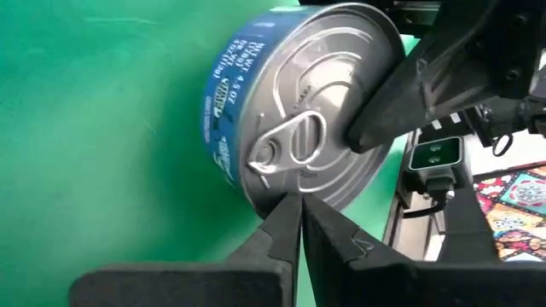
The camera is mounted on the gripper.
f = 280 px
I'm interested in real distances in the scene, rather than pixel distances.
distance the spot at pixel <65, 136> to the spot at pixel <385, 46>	115 millimeters
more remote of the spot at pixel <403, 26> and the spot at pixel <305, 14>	the spot at pixel <403, 26>
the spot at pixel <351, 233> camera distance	71 millimeters
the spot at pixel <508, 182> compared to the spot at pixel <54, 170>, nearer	the spot at pixel <54, 170>
